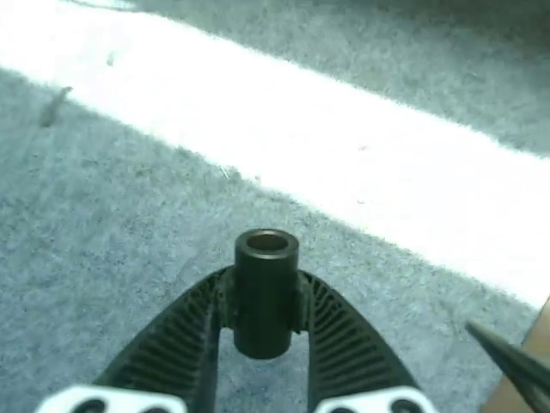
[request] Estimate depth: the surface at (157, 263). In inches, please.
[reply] approx. 8.8 inches
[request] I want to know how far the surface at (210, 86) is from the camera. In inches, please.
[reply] approx. 9.1 inches
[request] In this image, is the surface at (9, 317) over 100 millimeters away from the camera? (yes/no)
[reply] yes
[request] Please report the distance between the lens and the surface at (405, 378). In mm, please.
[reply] approx. 76 millimeters
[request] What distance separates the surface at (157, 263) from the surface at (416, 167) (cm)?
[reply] approx. 15.8 centimeters
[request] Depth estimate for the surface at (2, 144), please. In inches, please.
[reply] approx. 9.3 inches
